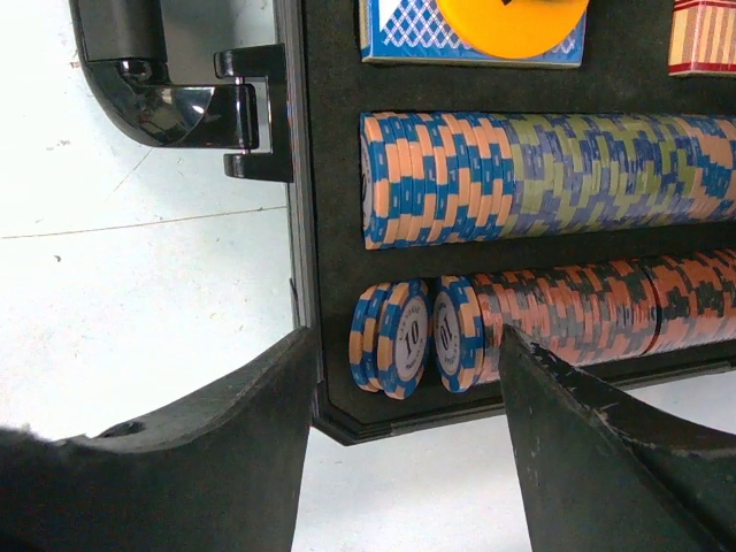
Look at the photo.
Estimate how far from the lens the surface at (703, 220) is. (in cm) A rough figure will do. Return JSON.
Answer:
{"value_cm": 17}
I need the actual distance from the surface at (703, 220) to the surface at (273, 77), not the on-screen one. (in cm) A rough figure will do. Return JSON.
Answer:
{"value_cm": 15}
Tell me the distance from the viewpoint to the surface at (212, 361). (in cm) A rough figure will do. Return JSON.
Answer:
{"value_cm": 20}
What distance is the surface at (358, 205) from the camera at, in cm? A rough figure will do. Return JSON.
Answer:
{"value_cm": 15}
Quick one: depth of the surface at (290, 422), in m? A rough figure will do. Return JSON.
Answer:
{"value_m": 0.11}
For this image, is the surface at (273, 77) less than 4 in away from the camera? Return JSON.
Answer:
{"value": false}
